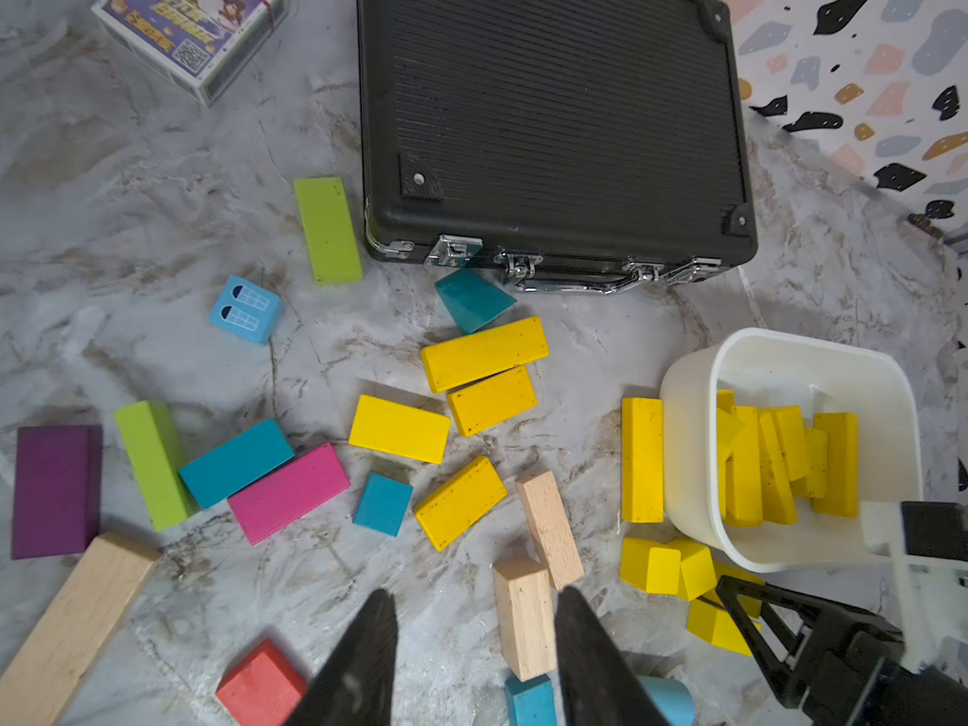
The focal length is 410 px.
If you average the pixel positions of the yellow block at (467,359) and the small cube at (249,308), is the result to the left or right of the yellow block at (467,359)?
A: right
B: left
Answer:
B: left
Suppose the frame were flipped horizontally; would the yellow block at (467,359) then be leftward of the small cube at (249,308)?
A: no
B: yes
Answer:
B: yes
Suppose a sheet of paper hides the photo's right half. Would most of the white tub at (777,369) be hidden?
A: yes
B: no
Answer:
A: yes
